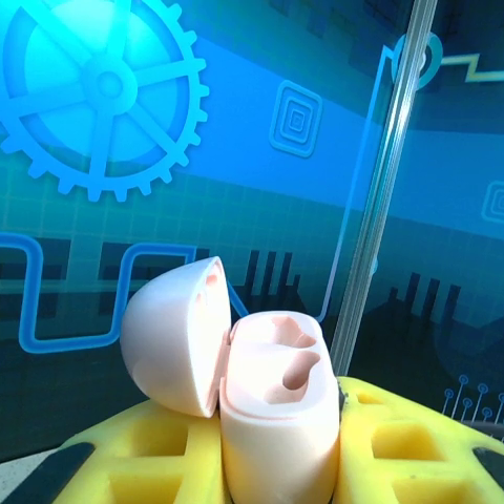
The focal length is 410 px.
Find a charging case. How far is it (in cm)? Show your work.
Pixel: (266, 366)
Endpoints: (161, 275), (334, 482)
Size in pixels = √((334 − 161)² + (482 − 275)²) = 270 px
Actual size ≈ 4.6 cm
Distance from the camera = focal length × actual size / size in pixels = 410 × 4.6 / 270 = 7.0 cm
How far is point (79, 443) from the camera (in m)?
0.062
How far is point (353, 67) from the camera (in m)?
0.799
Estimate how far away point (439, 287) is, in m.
0.826
